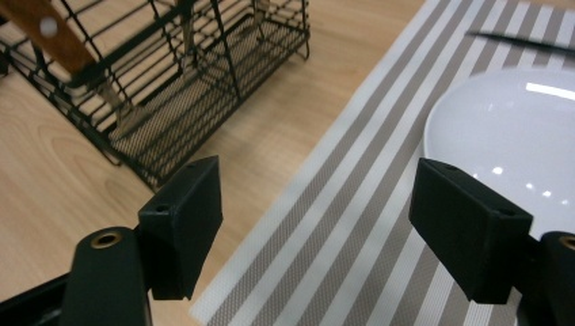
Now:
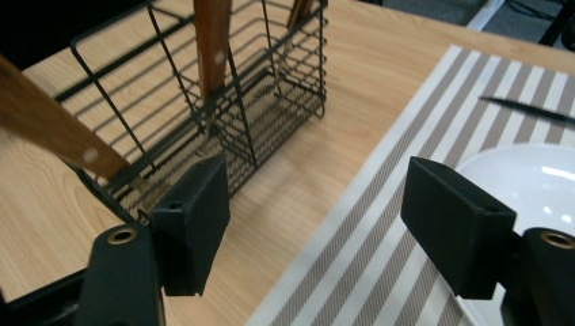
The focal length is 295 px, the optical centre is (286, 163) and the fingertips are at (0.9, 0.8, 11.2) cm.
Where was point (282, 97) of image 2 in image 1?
[264, 40]
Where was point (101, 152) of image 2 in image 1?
[60, 28]
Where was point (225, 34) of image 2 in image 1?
out of view
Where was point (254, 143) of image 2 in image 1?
[238, 83]
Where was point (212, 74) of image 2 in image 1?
out of view
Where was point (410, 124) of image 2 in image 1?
[397, 60]
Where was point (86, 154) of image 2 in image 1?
[43, 23]
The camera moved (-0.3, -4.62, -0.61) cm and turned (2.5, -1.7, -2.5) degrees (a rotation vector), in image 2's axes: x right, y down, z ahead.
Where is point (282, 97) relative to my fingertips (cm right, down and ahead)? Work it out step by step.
In image 1: (264, 40)
Lens distortion: small
With the camera's turn undone = (264, 40) rotated by (-2.5, 1.7, 2.5) degrees = (278, 54)
Disparity in y = 54 - 97 = -43 px
Pixels from centre = 54 - 163 = -109 px
Depth = (focal length × move down - pixels from centre × move ahead) / disparity = (295 × (-4.62) - (-109) × (-0.61)) / (-43) = (-1362.9 - 66.49) / (-43) = -1429.39 / (-43) = 33.2 cm
Right of the camera = (x - centre x) × depth / focal length = (282 - 286) × 33.2 / 295 = -0.5 cm
Down from the camera = (y - centre y) × depth / focal length = (97 - 163) × 33.2 / 295 = -7.4 cm
Offset = (right, down, depth) - fingertips = (-0.5, -7.4, 33.2) - (0.9, 0.8, 11.2) = (-1.4, -8.2, 22.0) cm
Between the fingers? no
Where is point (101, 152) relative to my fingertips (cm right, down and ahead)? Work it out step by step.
In image 1: (60, 28)
Lens distortion: small
With the camera's turn undone = (60, 28) rotated by (-2.5, 1.7, 2.5) degrees = (83, 37)
Disparity in y = 37 - 152 = -115 px
Pixels from centre = 37 - 163 = -126 px
Depth = (focal length × move down - pixels from centre × move ahead) / disparity = (295 × (-4.62) - (-126) × (-0.61)) / (-115) = (-1362.9 - 76.86) / (-115) = -1439.76 / (-115) = 12.5 cm
Right of the camera = (x - centre x) × depth / focal length = (101 - 286) × 12.5 / 295 = -7.8 cm
Down from the camera = (y - centre y) × depth / focal length = (152 - 163) × 12.5 / 295 = -0.5 cm
Offset = (right, down, depth) - fingertips = (-7.8, -0.5, 12.5) - (0.9, 0.8, 11.2) = (-8.7, -1.3, 1.3) cm
Between the fingers? no
